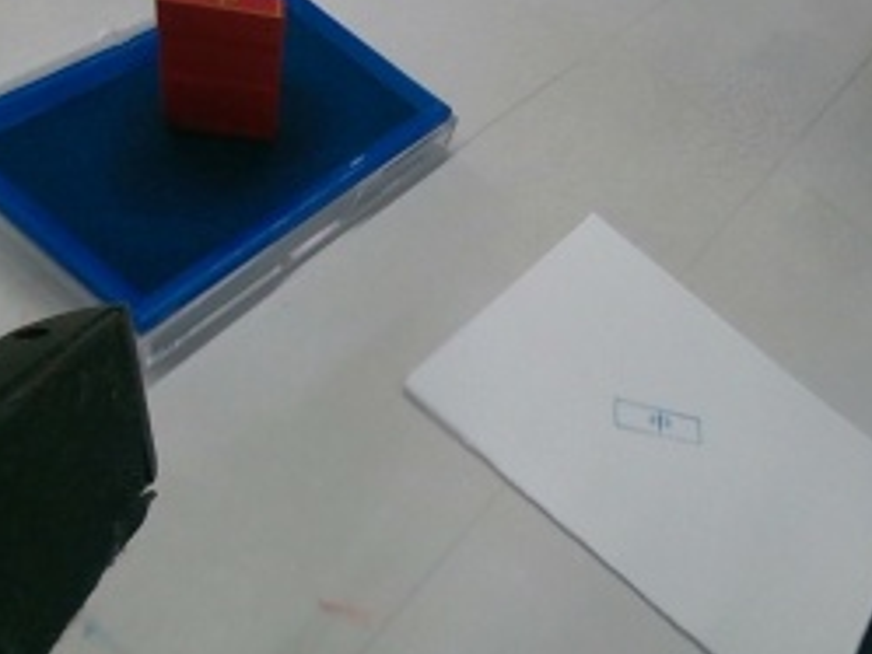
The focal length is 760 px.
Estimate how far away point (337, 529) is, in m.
0.196
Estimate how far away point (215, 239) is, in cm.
21.0
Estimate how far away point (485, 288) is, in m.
0.247
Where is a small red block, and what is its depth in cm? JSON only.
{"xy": [222, 54], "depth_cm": 20.4}
